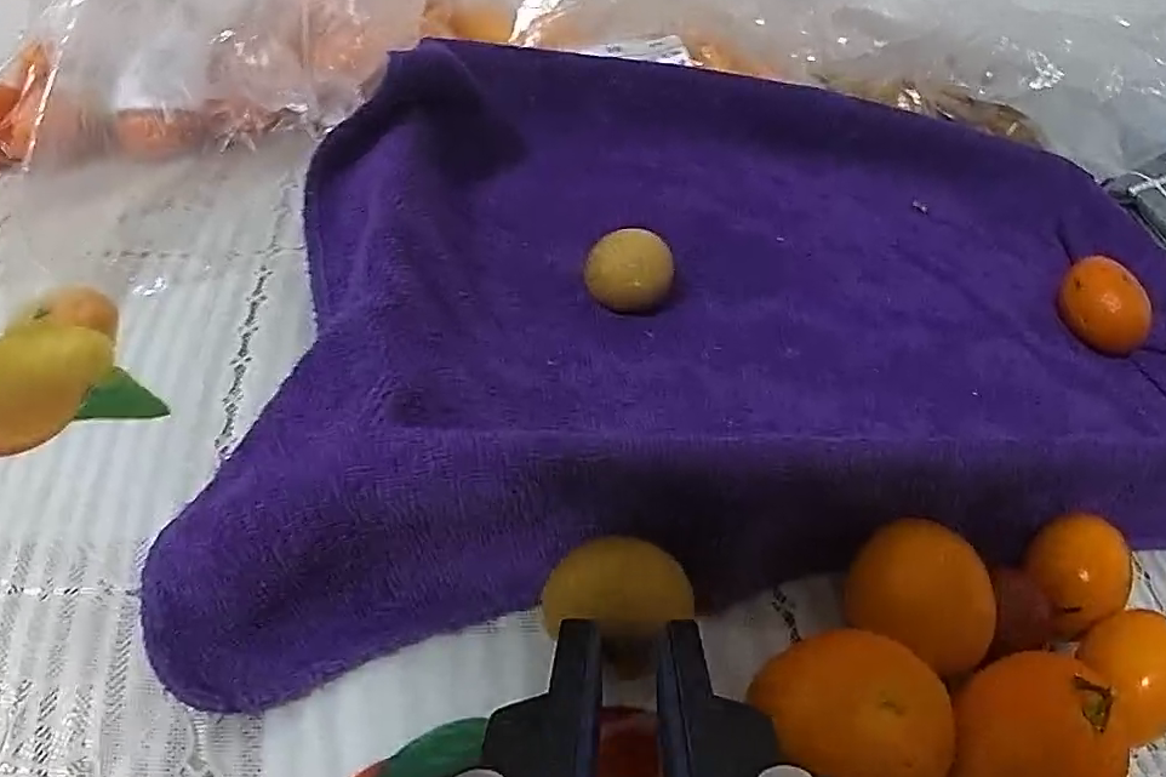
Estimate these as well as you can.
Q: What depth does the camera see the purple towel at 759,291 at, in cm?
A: Looks like 22.9cm.
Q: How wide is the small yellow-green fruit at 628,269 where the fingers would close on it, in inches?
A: The small yellow-green fruit at 628,269: about 1.0in.
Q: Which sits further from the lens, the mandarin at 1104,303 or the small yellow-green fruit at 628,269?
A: It's the mandarin.
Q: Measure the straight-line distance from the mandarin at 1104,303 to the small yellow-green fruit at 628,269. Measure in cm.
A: It comes to 19.1cm.
